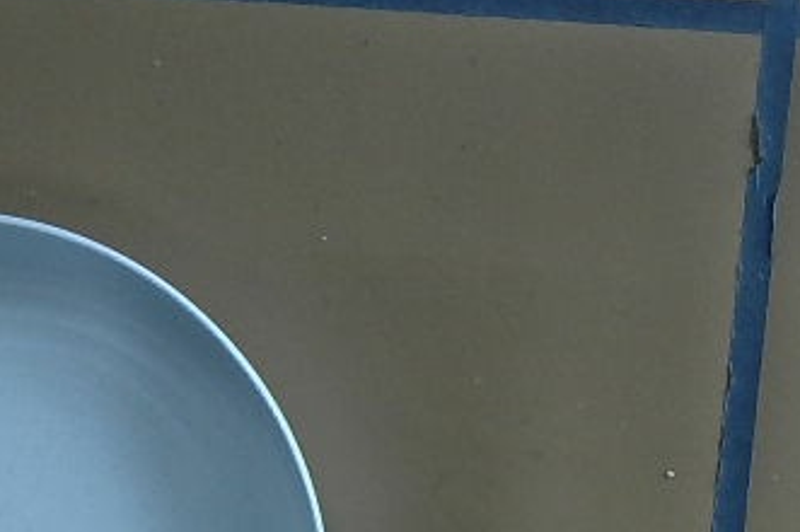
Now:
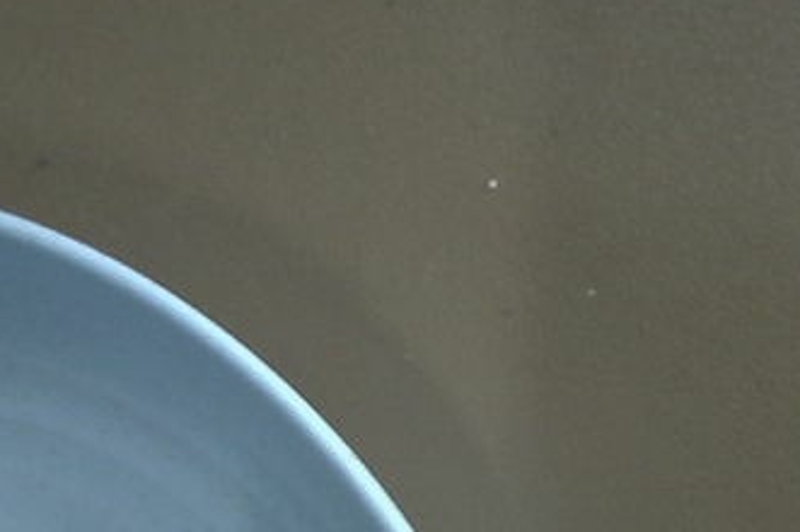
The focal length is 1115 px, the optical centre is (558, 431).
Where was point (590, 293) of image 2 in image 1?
[366, 295]
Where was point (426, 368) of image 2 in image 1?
[285, 323]
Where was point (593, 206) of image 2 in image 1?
[370, 253]
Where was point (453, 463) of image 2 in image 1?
[295, 369]
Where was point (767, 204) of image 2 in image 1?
[450, 261]
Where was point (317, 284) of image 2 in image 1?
[234, 277]
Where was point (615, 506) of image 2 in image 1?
[371, 396]
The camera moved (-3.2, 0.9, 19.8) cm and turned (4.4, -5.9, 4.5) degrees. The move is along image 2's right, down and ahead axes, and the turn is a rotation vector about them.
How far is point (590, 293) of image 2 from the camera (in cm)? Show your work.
Same point in image 1: (366, 295)
Lens distortion: small
Corrected for the turn = (366, 295) rotated by (-4.4, 5.9, -4.5) degrees = (477, 393)
Disparity in x = 477 - 590 = -113 px
Pixels from centre = 477 - 558 = -81 px
Depth = (focal length * move right - pixels from centre * move ahead) / disparity = (1115 * (-3.2) - (-81) * 19.8) / (-113) = (-3568 - (-1603.8)) / (-113) = -1964.2 / (-113) = 17.4 cm
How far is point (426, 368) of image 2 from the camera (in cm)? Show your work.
Same point in image 1: (285, 323)
Lens distortion: small
Corrected for the turn = (285, 323) rotated by (-4.4, 5.9, -4.5) degrees = (401, 427)
Disparity in y = 427 - 368 = 59 px
Pixels from centre = 427 - 431 = -4 px
Depth = (focal length * move down - pixels from centre * move ahead) / disparity = (1115 * 0.9 - (-4) * 19.8) / 59 = (1003.5 - (-79.2)) / 59 = 1082.7 / 59 = 18.4 cm
